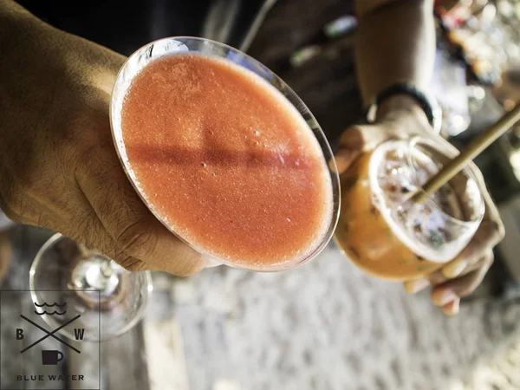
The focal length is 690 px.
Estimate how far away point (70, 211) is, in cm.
26.4
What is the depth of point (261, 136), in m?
0.278
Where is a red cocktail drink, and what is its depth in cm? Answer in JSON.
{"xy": [227, 162], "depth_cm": 25.9}
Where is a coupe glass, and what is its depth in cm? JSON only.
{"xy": [243, 62], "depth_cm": 29.9}
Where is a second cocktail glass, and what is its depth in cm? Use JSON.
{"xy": [402, 220], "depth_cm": 31.6}
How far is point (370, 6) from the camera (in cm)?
41.1
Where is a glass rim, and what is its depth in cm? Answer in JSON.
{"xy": [282, 91], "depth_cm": 30.6}
